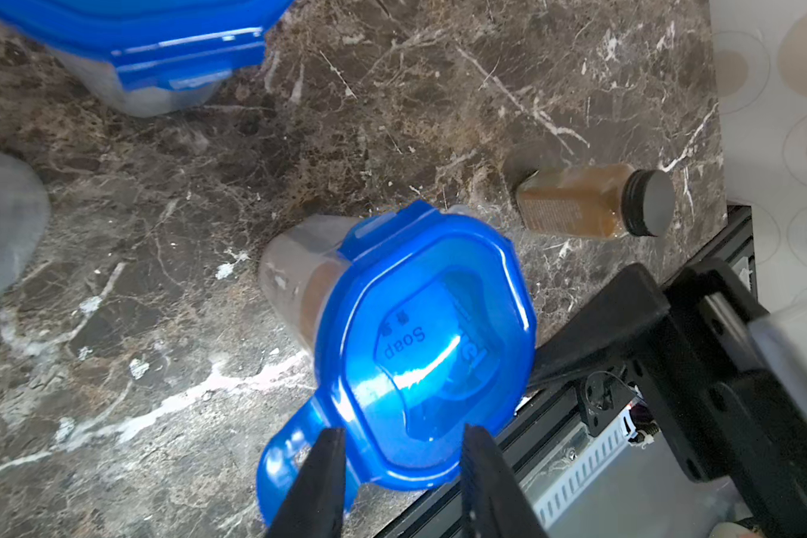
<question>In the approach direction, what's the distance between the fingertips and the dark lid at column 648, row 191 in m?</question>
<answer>0.178</answer>
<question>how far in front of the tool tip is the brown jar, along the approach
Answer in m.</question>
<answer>0.200</answer>
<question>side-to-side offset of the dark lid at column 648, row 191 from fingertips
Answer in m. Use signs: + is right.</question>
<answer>+0.160</answer>
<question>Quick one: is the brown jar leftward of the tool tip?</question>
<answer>No.</answer>
